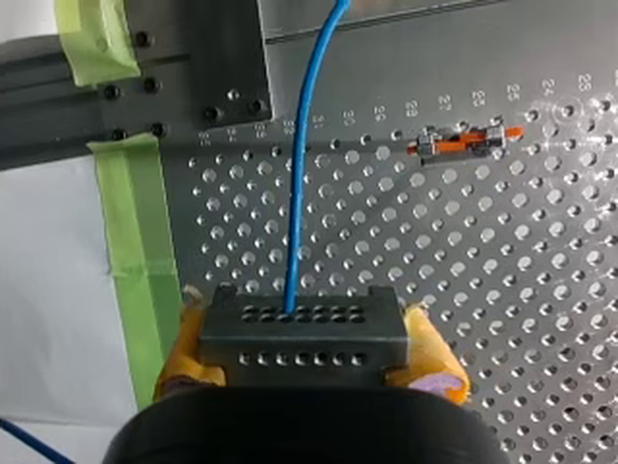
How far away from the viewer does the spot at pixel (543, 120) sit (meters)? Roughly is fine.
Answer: 0.36 m
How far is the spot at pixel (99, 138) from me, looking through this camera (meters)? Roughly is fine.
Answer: 0.42 m
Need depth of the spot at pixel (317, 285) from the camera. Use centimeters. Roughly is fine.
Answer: 40 cm
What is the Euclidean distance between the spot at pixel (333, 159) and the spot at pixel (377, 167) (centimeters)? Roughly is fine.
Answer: 3 cm
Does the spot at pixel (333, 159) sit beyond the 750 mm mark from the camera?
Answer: No
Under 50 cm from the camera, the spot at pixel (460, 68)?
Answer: Yes
